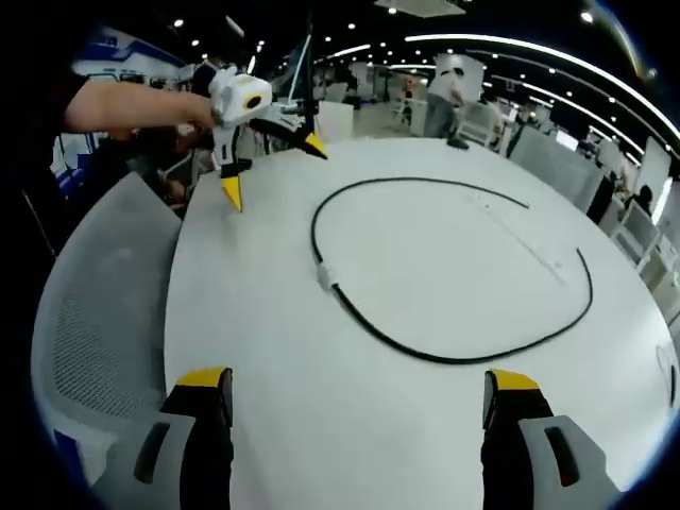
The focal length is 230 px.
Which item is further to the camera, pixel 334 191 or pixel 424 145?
pixel 424 145

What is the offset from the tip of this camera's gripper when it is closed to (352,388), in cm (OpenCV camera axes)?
(-0.1, 4.1, 4.0)

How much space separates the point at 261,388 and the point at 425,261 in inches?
8.72

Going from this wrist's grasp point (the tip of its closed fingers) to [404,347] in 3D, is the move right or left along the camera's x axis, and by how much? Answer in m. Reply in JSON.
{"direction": "right", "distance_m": 0.046}

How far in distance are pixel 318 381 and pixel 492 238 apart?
1.020 feet

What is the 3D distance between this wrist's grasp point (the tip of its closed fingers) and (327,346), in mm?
69

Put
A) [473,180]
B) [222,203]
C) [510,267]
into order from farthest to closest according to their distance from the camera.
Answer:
[473,180]
[222,203]
[510,267]

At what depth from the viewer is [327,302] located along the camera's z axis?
22.0 cm

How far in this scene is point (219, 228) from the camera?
29.2cm

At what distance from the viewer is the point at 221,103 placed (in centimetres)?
17.5

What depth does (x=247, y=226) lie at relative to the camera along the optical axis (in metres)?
0.294

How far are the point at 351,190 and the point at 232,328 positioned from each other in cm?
27.5

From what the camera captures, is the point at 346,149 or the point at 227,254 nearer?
the point at 227,254

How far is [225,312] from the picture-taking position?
205mm

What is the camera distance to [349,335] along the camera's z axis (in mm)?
197

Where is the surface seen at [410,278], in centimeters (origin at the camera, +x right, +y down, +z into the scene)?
(6.9, 1.7, 24.1)

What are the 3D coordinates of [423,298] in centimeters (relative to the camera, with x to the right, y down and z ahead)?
(7.9, 3.6, 22.5)

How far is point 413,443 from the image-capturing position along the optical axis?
0.432 feet

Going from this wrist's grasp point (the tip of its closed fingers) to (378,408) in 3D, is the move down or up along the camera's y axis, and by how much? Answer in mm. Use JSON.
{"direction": "down", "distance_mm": 55}

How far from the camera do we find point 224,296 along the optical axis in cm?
21.8

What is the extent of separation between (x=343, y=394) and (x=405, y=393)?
51 mm

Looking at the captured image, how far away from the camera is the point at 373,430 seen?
0.462ft

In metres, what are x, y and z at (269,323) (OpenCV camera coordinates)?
(-0.076, 0.057, 0.202)

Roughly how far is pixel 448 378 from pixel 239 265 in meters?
0.255

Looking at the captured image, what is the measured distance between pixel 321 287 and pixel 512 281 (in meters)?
0.247

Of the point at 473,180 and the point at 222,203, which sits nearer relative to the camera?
the point at 222,203

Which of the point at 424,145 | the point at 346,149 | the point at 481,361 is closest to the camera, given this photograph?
the point at 481,361
